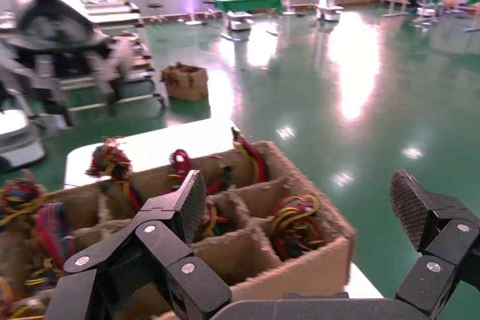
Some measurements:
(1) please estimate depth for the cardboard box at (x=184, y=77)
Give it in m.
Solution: 2.89 m.
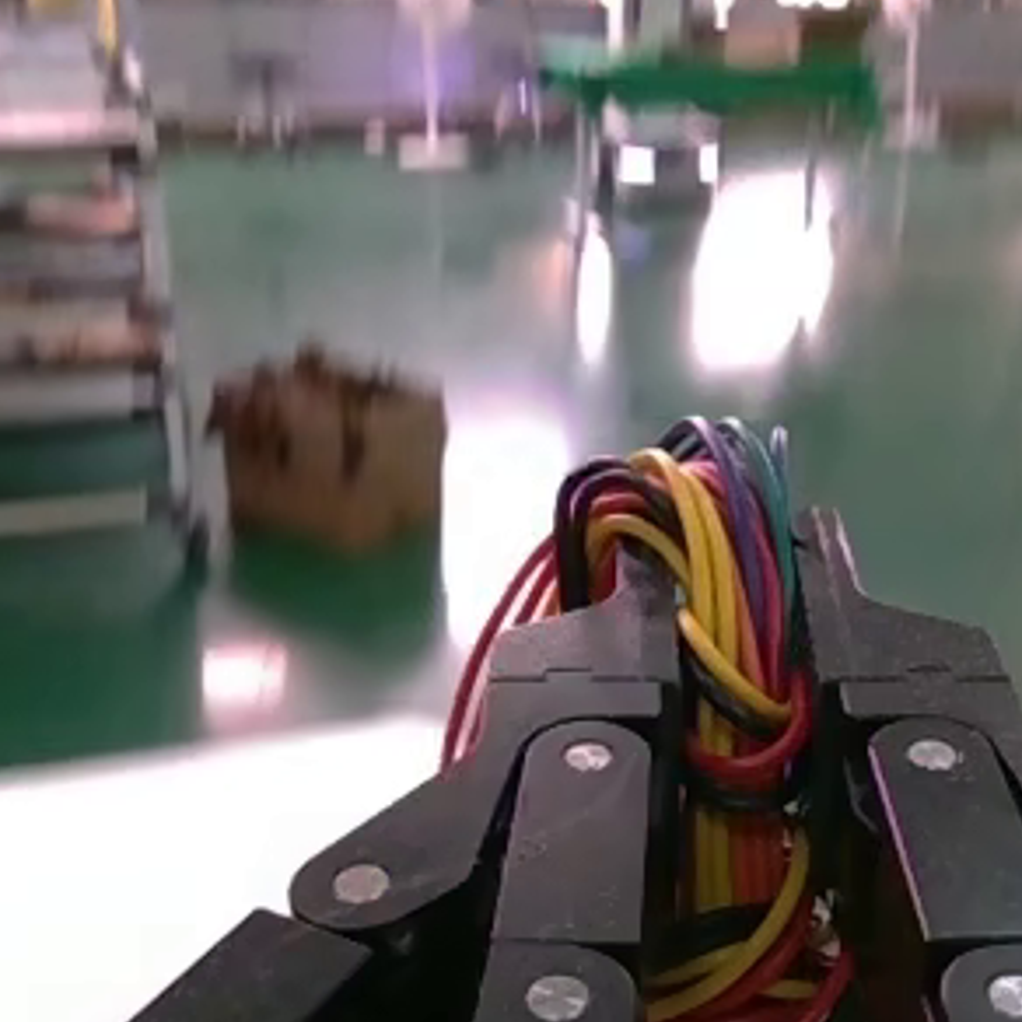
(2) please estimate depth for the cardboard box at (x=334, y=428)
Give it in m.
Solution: 2.92 m.
